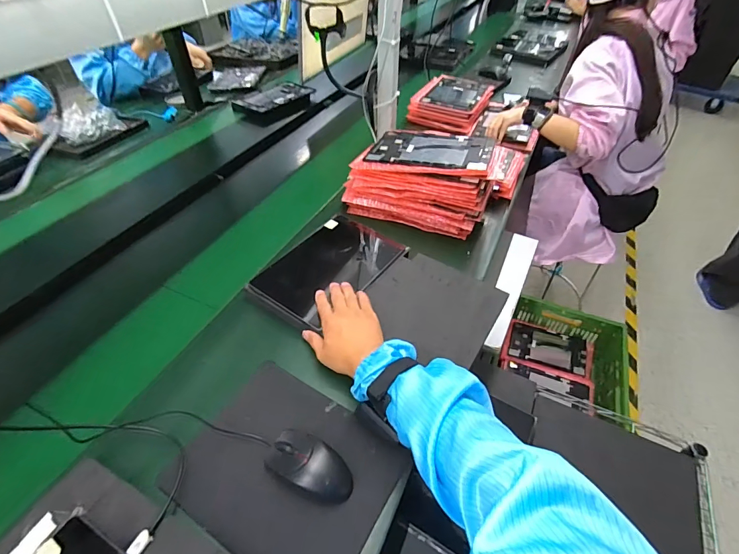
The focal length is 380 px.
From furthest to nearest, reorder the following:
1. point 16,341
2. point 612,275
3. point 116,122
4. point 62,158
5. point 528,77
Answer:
point 612,275 → point 528,77 → point 116,122 → point 62,158 → point 16,341

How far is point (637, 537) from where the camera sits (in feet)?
0.91

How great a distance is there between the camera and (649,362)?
137.2cm

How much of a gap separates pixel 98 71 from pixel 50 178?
51.6cm

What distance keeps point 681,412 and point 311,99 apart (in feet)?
5.32

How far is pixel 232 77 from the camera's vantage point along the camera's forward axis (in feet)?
4.73

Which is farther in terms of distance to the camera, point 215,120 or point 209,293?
point 215,120

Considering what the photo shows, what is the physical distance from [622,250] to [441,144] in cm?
140.0

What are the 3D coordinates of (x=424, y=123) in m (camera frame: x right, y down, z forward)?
(0.166, -0.459, 1.150)

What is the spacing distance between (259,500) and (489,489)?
0.903 feet

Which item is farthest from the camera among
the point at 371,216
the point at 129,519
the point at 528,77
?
the point at 528,77

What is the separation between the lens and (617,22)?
39.47 inches

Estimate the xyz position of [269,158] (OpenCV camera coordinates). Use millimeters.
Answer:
(-295, -351, 1135)

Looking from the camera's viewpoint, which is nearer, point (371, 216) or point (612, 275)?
point (371, 216)

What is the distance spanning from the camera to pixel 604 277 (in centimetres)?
185.4

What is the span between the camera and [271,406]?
1.785ft

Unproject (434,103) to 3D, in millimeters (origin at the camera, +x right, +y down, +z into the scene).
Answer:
(189, -508, 1126)

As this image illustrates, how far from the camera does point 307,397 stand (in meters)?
0.56

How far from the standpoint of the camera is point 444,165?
0.74 meters

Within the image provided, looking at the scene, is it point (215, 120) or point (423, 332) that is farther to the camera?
point (215, 120)

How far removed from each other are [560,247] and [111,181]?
4.345 feet

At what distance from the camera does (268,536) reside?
42.7 centimetres

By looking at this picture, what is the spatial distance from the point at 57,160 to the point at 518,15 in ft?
7.25
